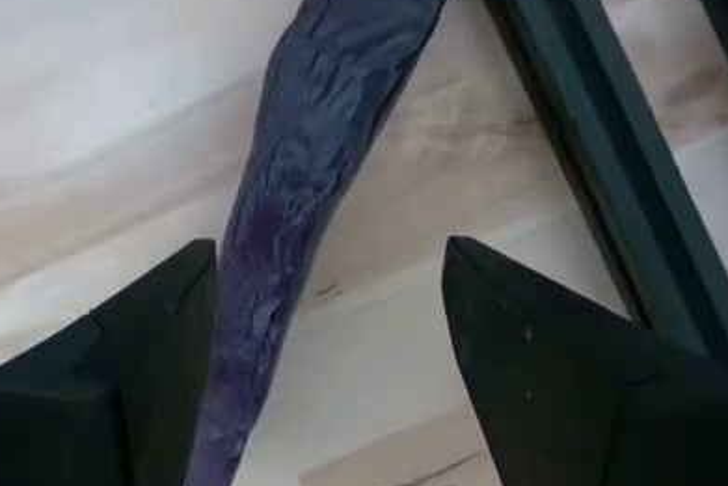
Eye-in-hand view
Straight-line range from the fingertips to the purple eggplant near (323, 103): 5 centimetres.
